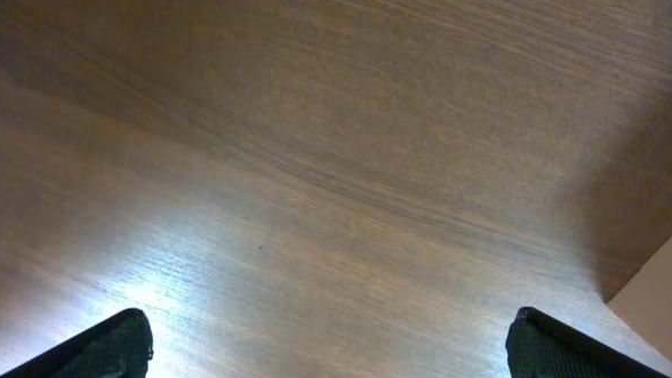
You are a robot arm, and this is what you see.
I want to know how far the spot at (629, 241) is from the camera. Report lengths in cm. 32.3 centimeters
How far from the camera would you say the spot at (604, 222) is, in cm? 32.3 centimeters
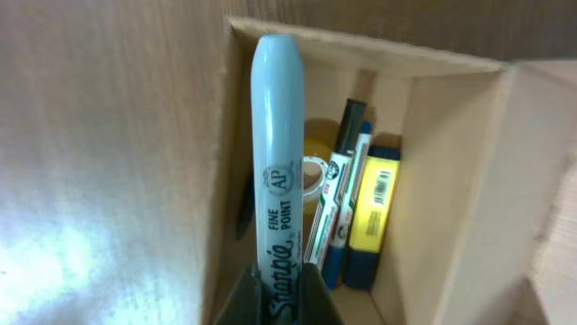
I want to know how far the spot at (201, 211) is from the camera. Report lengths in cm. 27.2 centimeters
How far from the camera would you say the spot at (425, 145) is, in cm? 22.9 centimeters
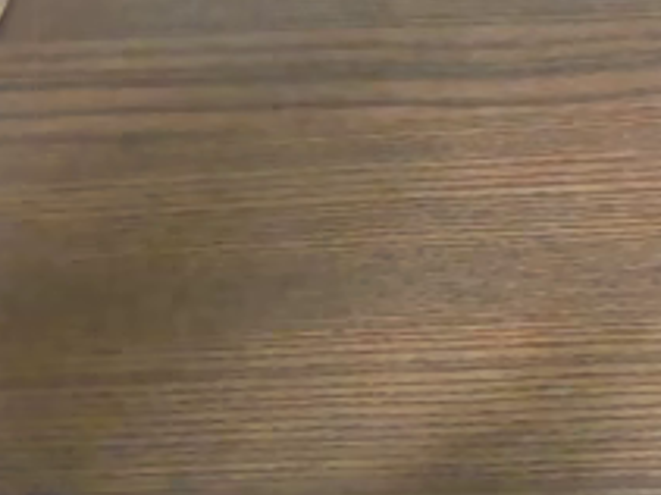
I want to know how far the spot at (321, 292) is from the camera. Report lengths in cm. 23.9 centimeters
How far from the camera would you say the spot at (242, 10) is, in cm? 29.6 centimeters
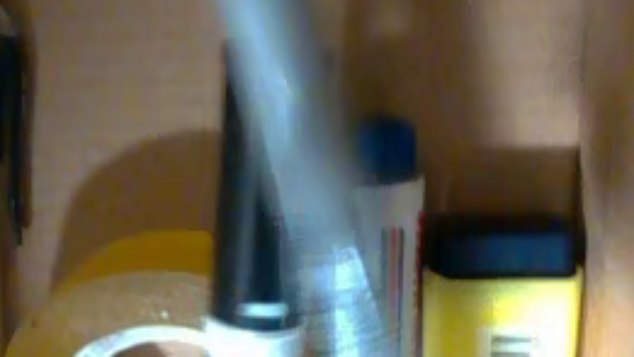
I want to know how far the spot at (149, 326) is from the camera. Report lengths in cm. 12.9 centimeters
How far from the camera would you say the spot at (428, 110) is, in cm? 13.2 centimeters
